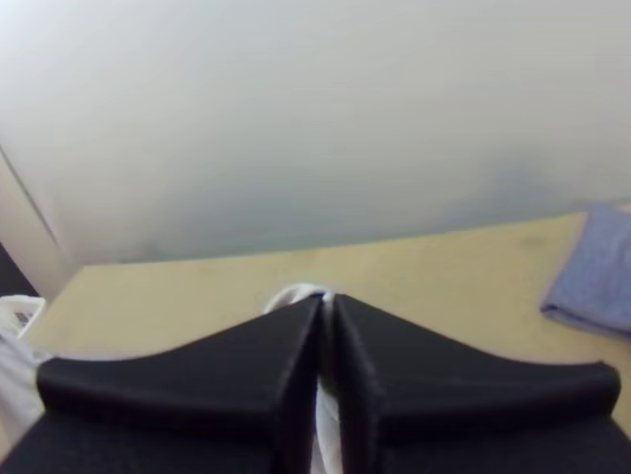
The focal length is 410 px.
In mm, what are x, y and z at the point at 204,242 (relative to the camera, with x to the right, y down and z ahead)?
(-237, 14, 848)

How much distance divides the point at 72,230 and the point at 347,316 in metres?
1.191

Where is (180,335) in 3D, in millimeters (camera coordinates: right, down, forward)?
(-185, 138, 529)

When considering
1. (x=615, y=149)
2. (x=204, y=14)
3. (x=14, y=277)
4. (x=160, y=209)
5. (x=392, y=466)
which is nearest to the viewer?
(x=392, y=466)

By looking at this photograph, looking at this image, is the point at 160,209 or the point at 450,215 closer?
the point at 450,215

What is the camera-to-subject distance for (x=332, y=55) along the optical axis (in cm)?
52.2

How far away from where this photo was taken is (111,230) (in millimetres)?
948

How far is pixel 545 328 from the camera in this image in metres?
0.334

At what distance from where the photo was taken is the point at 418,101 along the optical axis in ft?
1.732

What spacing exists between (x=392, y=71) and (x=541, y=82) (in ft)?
0.680

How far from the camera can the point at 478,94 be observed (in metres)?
0.493

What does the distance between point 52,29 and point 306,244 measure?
691 millimetres

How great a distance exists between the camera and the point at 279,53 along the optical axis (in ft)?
1.780

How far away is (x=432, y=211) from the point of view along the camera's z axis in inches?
24.84

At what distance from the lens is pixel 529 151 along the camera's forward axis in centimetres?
51.8

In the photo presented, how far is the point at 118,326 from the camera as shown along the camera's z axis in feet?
1.964

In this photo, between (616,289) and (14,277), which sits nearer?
(616,289)

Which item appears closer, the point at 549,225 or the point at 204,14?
the point at 549,225

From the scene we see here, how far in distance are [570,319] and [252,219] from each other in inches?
22.69

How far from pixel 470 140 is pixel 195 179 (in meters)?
0.494

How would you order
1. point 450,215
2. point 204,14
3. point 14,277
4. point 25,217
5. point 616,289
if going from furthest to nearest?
point 14,277, point 25,217, point 450,215, point 204,14, point 616,289

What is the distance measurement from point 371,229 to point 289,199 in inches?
5.92

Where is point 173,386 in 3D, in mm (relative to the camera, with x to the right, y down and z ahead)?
(-16, 17, 42)
